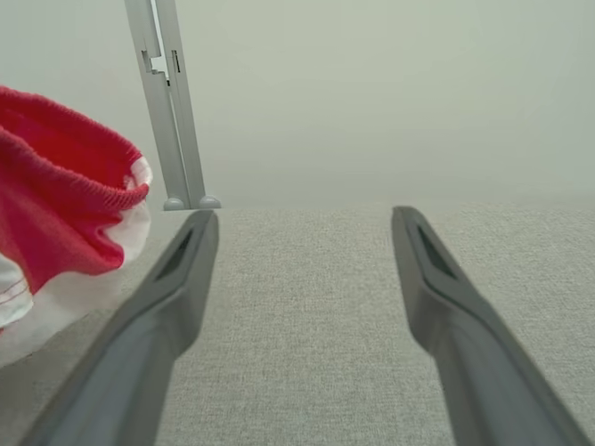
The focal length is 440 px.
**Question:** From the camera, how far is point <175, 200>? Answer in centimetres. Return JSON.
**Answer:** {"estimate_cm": 80.8}

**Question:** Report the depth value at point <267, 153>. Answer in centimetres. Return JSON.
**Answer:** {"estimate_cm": 75.8}

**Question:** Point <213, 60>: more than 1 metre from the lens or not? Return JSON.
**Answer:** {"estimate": false}

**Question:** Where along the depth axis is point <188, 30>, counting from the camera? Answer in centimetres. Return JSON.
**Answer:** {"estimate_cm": 66.4}

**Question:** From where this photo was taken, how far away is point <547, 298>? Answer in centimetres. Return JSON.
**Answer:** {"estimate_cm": 32.2}

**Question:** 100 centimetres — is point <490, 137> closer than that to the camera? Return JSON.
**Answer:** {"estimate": true}

